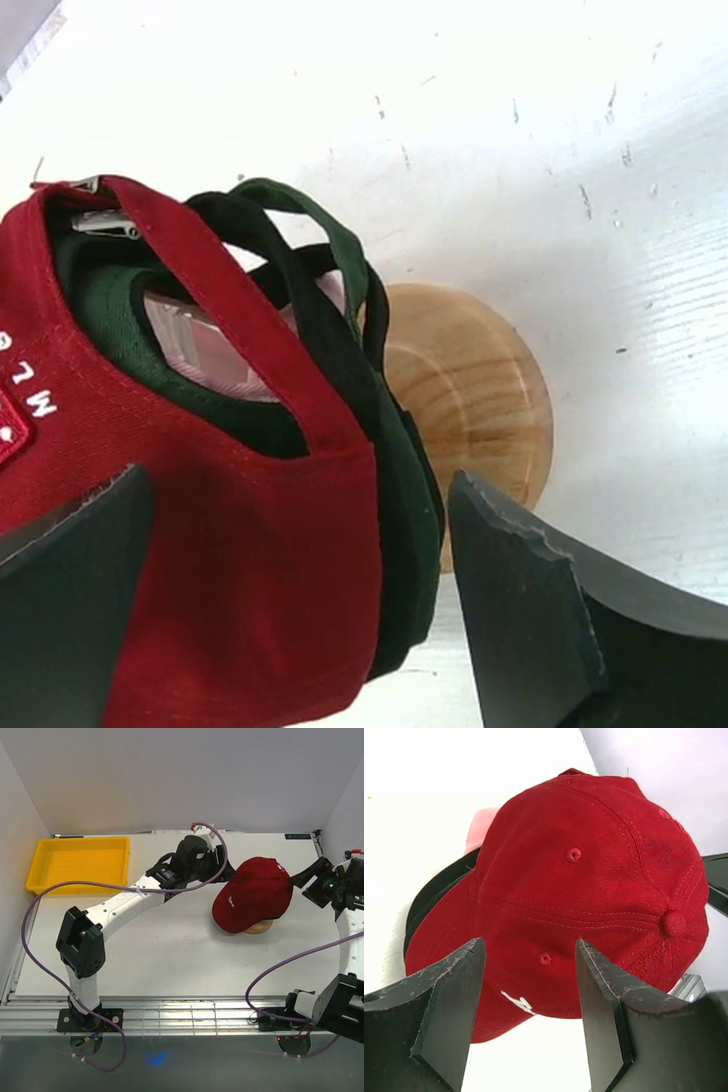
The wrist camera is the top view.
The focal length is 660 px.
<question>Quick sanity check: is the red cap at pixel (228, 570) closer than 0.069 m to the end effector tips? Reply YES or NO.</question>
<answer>YES</answer>
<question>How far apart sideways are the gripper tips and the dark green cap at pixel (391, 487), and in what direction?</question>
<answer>right: 0.024 m</answer>
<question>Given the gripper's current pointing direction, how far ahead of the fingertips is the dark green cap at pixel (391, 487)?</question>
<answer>0.017 m</answer>
